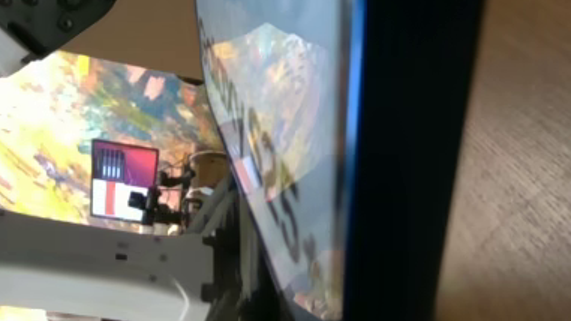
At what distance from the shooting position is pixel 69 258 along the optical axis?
33.1cm

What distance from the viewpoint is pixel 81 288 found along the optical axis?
0.329 m

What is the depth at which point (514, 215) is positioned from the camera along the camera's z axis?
0.307 metres

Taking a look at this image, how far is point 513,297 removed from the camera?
0.301m

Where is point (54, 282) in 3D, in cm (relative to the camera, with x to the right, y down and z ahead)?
(-15.4, 8.1, 32.3)

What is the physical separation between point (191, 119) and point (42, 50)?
2.586 m

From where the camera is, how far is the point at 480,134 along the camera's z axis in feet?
1.148

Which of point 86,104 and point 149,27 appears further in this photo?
point 86,104

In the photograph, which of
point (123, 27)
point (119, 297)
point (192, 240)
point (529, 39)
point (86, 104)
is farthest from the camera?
point (86, 104)

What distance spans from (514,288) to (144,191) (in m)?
2.461

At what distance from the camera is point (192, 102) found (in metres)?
2.716

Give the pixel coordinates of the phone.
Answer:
[414, 92]

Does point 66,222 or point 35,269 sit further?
point 66,222

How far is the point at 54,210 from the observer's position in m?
2.888

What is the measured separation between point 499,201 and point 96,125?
8.828ft

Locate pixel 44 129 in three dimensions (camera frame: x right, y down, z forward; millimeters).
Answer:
(-1367, -174, 2691)

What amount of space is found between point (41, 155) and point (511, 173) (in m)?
2.899

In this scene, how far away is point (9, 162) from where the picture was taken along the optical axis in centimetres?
276.6
